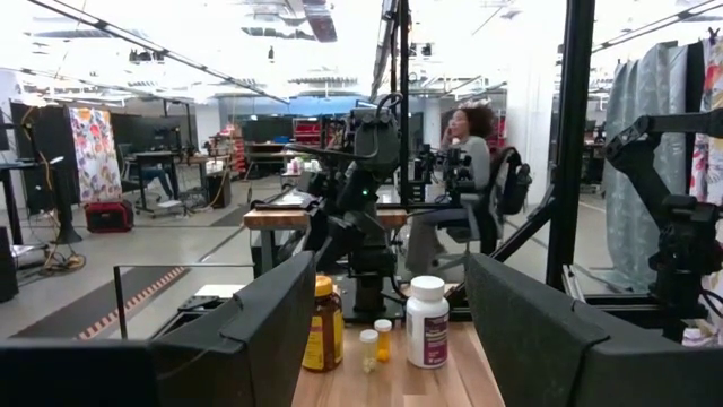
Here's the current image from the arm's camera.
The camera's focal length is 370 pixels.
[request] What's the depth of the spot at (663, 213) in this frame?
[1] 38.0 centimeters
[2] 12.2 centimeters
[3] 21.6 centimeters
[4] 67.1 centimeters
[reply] [4] 67.1 centimeters
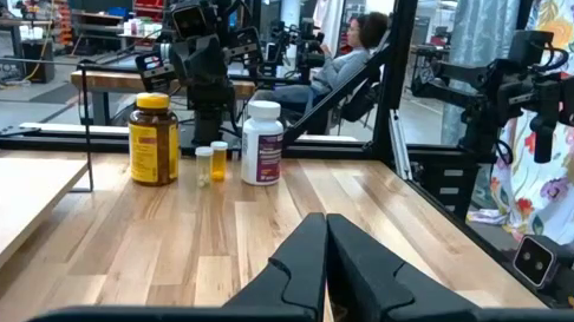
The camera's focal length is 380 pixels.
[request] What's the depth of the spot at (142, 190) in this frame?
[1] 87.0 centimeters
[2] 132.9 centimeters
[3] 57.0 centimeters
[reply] [3] 57.0 centimeters
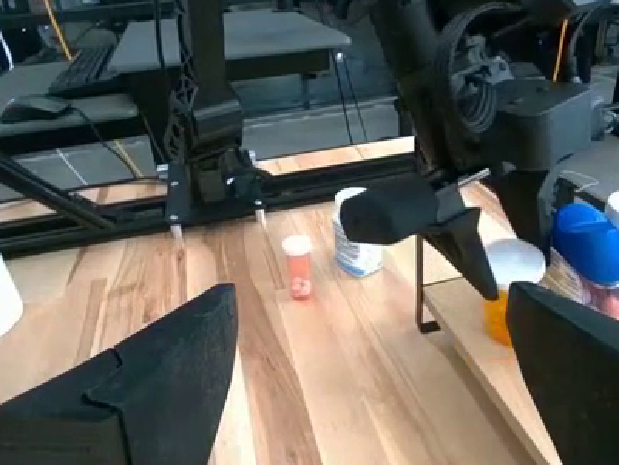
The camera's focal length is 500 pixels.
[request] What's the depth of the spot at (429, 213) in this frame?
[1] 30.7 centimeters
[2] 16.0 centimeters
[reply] [1] 30.7 centimeters
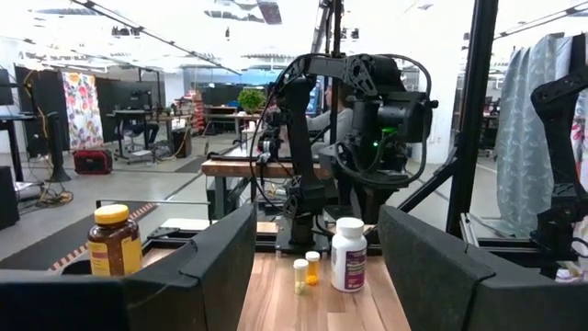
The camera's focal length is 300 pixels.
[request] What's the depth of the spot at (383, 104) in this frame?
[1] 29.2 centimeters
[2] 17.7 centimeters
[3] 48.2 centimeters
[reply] [3] 48.2 centimeters
